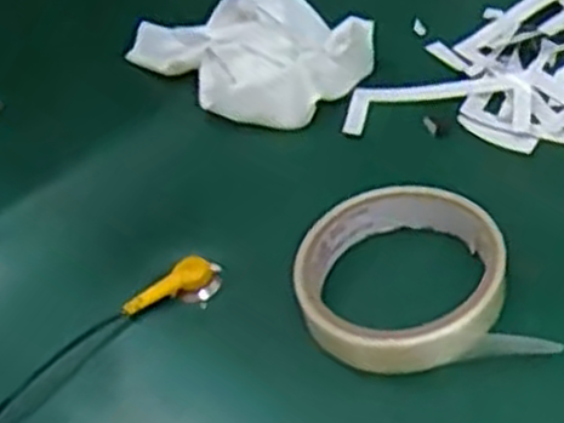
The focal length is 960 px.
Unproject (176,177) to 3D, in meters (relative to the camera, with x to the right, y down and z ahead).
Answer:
(-0.049, -0.016, 0.509)

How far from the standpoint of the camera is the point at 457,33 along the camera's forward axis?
21.79 inches

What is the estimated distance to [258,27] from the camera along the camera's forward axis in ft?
1.789

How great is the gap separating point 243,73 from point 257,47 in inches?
0.63

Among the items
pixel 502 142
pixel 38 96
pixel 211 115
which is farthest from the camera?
pixel 38 96

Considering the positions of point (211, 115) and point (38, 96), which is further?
point (38, 96)

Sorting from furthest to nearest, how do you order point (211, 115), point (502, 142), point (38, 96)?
point (38, 96) > point (211, 115) > point (502, 142)

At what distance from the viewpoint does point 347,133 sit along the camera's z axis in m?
0.518

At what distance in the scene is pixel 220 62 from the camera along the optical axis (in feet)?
1.775

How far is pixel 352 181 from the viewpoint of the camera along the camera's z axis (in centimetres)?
50.2

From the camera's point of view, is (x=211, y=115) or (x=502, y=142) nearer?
(x=502, y=142)

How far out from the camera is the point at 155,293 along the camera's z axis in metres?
0.459

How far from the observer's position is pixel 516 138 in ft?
1.594

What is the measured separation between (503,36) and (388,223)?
156mm

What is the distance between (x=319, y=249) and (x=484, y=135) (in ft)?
0.373

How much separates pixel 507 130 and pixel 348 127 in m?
0.085

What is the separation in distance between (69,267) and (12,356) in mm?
48

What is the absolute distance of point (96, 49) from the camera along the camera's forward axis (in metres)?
0.614

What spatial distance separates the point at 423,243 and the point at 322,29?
15.0cm

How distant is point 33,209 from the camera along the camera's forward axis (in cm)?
50.7

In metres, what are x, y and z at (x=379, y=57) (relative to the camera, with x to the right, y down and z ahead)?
(0.056, -0.088, 0.558)

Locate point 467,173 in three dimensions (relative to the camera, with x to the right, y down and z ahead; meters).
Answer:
(0.092, -0.019, 0.476)
